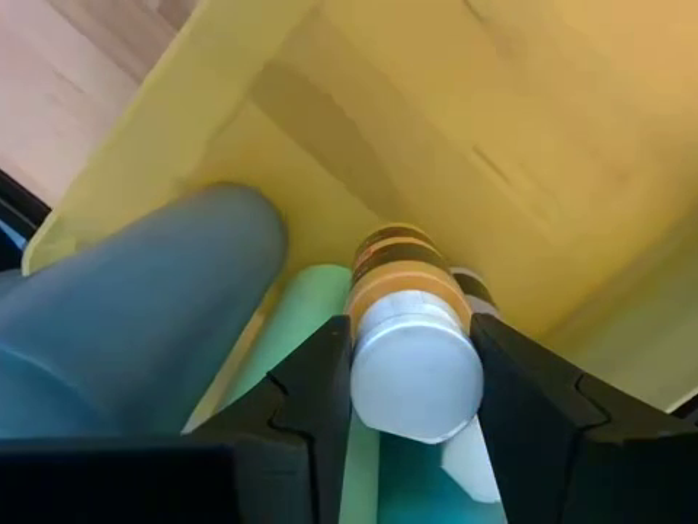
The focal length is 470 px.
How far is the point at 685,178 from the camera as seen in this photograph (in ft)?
0.602

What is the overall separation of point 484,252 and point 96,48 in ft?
0.584

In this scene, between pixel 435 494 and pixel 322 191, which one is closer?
pixel 435 494

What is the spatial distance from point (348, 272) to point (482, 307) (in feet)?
0.195

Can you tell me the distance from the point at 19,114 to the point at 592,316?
25.9 centimetres

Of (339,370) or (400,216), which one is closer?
(339,370)

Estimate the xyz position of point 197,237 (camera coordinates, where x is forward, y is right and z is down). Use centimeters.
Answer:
(14.4, -4.5, -0.7)

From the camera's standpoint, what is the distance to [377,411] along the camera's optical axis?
95 mm

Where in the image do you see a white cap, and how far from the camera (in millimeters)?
[409, 329], 92 millimeters

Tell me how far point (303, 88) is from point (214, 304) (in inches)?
3.97

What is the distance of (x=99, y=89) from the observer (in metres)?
0.196

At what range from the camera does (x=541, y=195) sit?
19.2 centimetres

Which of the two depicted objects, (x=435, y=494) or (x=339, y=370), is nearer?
(x=339, y=370)

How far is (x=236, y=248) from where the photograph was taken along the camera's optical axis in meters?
0.158

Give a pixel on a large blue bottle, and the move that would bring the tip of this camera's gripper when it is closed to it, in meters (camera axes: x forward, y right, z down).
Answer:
[133,335], offset (-0.012, -0.059, -0.003)

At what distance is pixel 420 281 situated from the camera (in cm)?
11.3

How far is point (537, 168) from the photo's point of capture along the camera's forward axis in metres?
0.189

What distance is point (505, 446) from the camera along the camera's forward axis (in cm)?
8.5

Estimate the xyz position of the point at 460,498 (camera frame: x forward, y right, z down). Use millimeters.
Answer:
(120, 29, 61)

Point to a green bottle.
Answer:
(310, 325)
